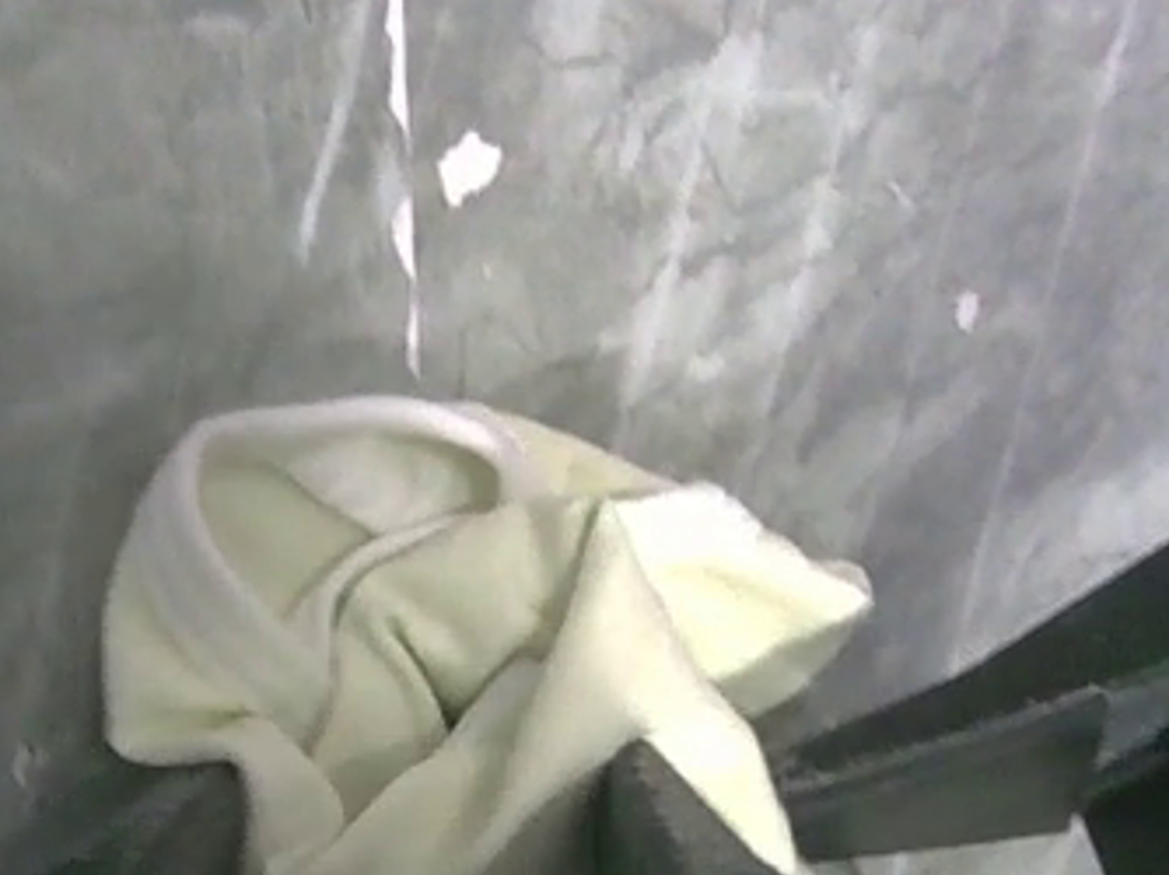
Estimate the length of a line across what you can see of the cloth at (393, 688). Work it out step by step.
Real span ≈ 6.6 cm
Opposite edges: (107, 613), (770, 788)
Span in the image = √((770 − 107)² + (788 − 613)²) = 686 px
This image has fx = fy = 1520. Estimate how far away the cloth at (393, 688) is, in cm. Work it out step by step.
Depth = focal length × real span / span in the image = 1520 × 6.6 / 686 = 14.6 cm
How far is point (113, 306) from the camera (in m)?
0.130
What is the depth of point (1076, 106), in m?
0.248
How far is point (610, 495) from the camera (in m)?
0.156
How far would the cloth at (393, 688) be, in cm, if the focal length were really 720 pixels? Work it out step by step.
Depth = focal length × real span / span in the image = 720 × 6.6 / 686 = 6.9 cm
